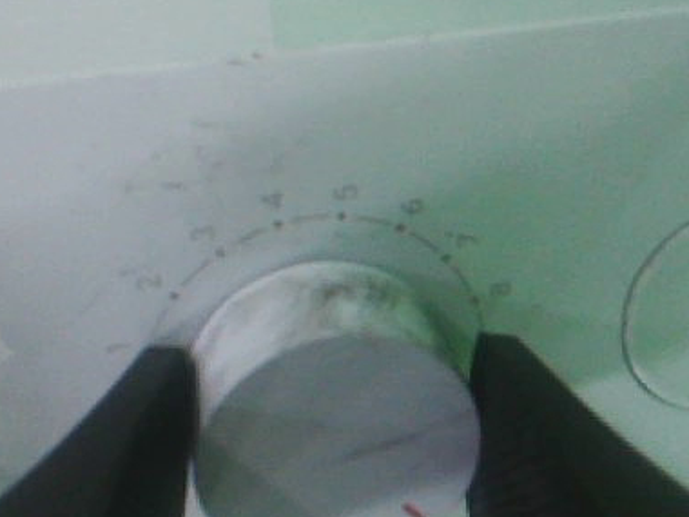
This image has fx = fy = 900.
Operator: Guess how far pixel (514, 282) is from the lens. In mm, please. Roughly is fine.
Robot: About 129 millimetres.
Operator: what depth is pixel (624, 390) at
In mm, please. Roughly is fine.
Robot: About 142 millimetres from the camera.
Operator: Estimate the depth separation of pixel (552, 133) relative to pixel (682, 503). In mm, please. Roughly is fine.
Robot: My estimate is 31 millimetres.
Operator: How far from the camera would you say pixel (245, 68) is, in mm? Roughly is fine.
Robot: Its depth is about 106 millimetres.
Operator: What is the true 3D distance from pixel (184, 356) to pixel (552, 133), in mm? Roughly is fine.
Robot: The distance is about 56 millimetres.
